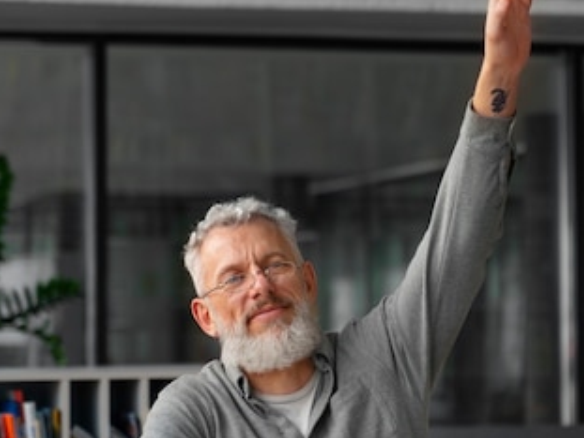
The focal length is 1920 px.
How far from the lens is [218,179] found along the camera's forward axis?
7.51m

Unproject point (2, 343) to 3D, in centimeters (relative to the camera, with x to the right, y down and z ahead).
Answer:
(-108, 46, 722)

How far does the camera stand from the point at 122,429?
6.71 metres

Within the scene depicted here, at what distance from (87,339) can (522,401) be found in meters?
1.81

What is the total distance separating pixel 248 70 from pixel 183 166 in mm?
458

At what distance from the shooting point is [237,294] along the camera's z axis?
3.83 meters

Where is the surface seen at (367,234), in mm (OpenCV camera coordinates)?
(299, 60, 7648)

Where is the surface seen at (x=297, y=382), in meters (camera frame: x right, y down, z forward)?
(0.01, 0.32, 3.72)

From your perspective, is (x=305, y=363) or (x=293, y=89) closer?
(x=305, y=363)

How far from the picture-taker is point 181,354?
24.4 feet

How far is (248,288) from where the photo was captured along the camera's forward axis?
150 inches

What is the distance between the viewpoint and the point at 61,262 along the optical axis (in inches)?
290

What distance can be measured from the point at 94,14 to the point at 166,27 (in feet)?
1.39

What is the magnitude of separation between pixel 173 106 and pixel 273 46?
1.51ft

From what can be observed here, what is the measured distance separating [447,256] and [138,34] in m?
3.77

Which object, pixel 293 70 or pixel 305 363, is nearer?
pixel 305 363

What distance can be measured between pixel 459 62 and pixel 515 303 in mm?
1009

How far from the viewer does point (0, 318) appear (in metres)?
7.07

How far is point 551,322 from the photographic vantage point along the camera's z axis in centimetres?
782

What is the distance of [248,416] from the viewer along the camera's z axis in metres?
3.63
